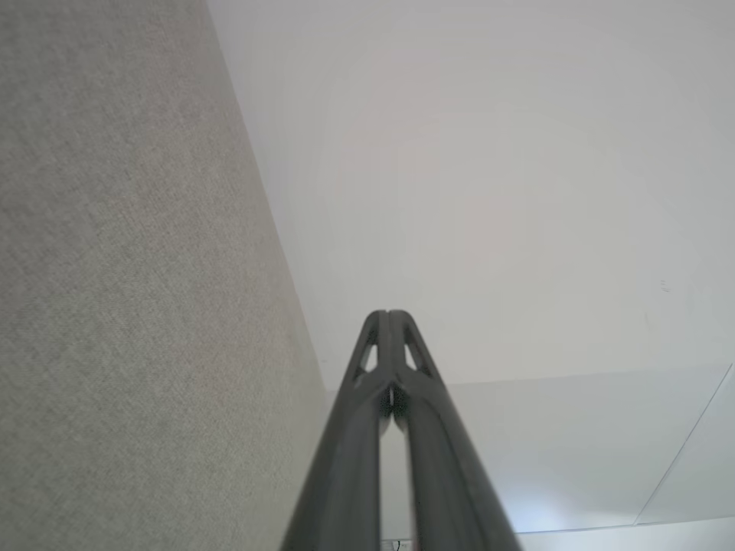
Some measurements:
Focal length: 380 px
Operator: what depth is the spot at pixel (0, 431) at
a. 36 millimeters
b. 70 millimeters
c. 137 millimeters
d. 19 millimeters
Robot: c. 137 millimeters
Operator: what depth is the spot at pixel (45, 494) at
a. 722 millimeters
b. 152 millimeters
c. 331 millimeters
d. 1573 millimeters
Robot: b. 152 millimeters
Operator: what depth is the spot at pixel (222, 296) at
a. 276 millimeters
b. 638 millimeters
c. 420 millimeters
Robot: a. 276 millimeters
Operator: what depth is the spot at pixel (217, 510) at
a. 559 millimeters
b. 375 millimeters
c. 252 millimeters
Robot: c. 252 millimeters
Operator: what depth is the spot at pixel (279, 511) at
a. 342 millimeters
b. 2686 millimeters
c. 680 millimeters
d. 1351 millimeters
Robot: a. 342 millimeters
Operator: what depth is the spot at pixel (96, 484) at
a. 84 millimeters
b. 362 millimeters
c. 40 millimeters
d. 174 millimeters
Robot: d. 174 millimeters
